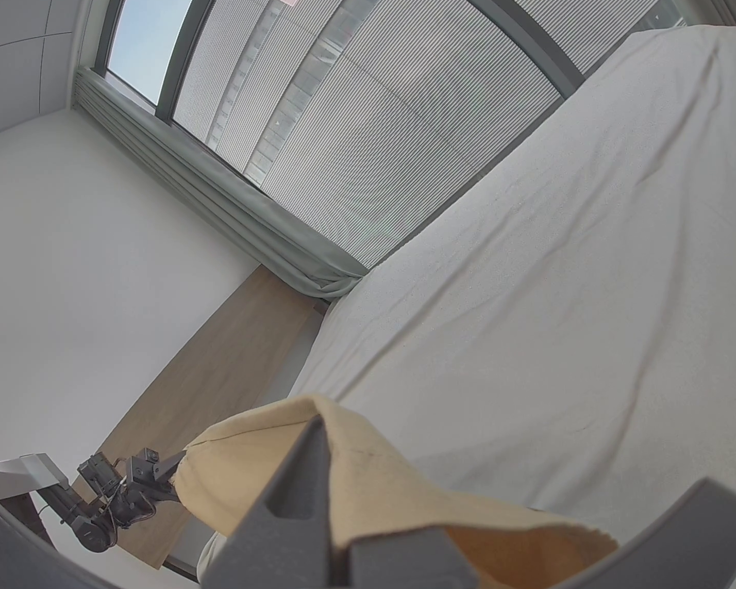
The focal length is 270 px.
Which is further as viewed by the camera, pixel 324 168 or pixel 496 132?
pixel 324 168

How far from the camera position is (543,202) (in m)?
0.539

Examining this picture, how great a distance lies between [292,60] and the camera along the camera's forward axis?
2.994ft

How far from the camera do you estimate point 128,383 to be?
2.463ft

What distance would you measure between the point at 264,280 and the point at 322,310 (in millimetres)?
376

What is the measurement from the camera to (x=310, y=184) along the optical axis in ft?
4.201

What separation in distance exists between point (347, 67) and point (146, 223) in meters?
1.288

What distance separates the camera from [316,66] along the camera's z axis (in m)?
0.924

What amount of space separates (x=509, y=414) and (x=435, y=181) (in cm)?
108.2

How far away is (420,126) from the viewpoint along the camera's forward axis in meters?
1.026

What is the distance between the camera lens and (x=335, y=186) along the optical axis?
126.9 centimetres

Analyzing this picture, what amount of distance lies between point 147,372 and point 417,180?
1424mm

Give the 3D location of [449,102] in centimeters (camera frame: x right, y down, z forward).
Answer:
(36.3, -78.9, 94.2)

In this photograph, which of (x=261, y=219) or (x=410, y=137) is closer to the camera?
(x=410, y=137)

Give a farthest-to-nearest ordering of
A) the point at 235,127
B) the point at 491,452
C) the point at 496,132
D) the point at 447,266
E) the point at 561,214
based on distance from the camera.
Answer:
the point at 235,127, the point at 496,132, the point at 447,266, the point at 561,214, the point at 491,452

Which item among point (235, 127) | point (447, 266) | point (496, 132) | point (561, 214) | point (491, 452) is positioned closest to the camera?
point (491, 452)

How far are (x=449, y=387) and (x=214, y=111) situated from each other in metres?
1.631

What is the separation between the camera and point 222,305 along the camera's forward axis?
116.2 cm

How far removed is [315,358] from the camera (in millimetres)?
1121

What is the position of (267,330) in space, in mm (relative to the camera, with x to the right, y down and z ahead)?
(-486, 182, 1245)

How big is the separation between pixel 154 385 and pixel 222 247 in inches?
33.34

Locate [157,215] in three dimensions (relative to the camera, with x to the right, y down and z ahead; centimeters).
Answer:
(-117.0, -42.9, 118.0)

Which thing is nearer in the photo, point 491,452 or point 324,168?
point 491,452
